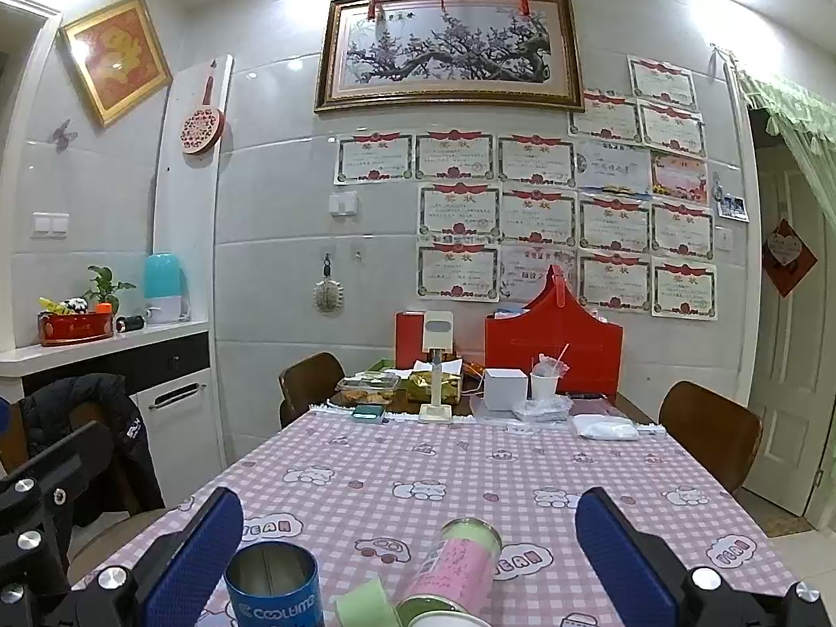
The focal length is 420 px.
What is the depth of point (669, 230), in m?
1.179
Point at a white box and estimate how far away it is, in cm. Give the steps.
Pixel: (504, 390)
Edges: (484, 390), (527, 392)
Apparent size = sqrt((527 - 484)^2 + (392 - 390)^2) = 43 px
Real size ≈ 10.6 cm
Depth = focal length * real size / apparent size = 420 * 10.6 / 43 = 103.5 cm
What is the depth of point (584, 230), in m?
1.246
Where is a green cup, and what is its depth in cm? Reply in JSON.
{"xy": [367, 613], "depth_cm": 28.6}
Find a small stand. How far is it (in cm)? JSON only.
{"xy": [437, 366], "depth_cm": 92.1}
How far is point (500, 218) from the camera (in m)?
1.292
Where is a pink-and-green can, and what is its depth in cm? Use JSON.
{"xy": [457, 569], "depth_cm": 32.0}
